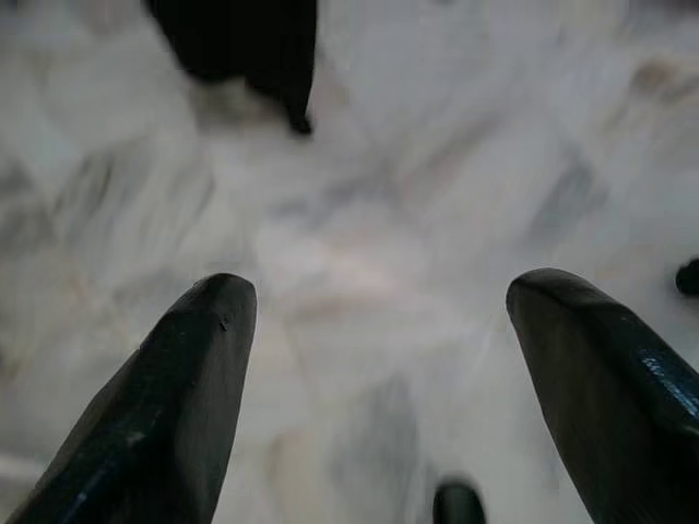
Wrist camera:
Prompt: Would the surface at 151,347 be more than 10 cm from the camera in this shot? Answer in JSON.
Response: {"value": false}

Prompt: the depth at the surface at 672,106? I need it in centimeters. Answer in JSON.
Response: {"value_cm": 82.8}

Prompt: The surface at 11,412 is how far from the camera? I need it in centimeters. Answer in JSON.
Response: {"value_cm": 79.3}

